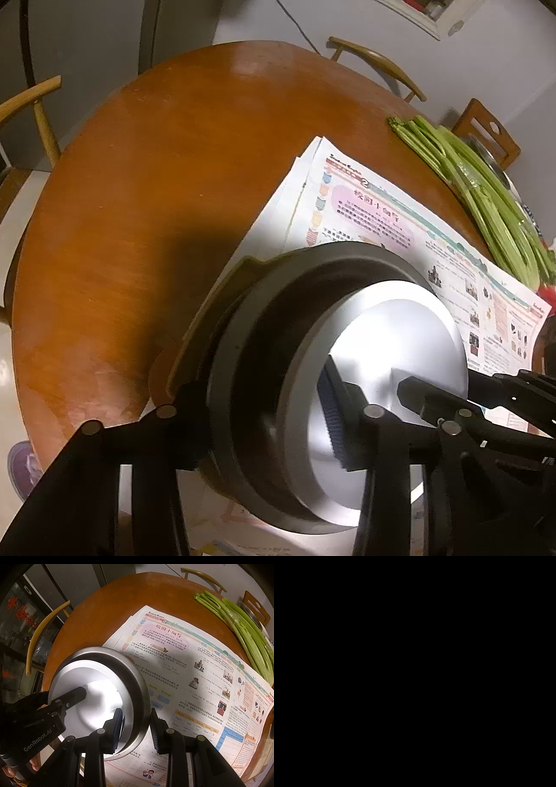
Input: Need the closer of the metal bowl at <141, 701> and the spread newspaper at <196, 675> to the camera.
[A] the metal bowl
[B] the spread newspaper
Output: A
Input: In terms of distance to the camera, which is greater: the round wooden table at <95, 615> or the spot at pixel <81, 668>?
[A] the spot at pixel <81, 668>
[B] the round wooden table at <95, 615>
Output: B
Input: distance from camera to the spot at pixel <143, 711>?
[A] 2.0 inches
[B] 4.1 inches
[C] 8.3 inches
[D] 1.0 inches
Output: B
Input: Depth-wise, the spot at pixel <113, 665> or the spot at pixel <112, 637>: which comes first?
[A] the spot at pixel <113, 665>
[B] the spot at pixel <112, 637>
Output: A
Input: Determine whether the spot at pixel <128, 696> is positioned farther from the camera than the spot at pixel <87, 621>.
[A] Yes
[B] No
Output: B
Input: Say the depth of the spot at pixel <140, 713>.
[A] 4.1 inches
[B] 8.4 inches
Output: A
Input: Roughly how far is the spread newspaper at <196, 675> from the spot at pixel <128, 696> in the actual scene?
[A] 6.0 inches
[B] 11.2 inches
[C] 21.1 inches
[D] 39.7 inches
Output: A
